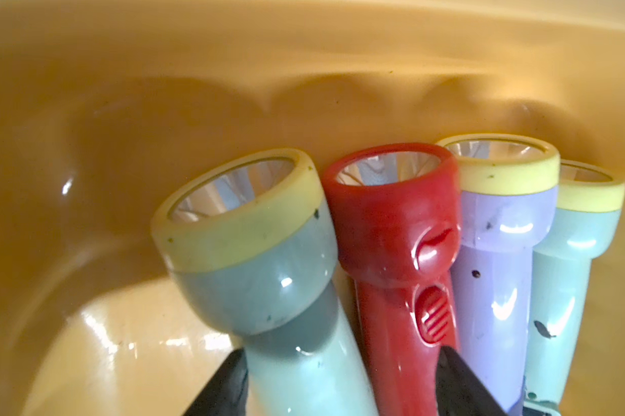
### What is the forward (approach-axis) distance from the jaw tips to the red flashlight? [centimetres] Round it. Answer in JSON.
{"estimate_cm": 2}

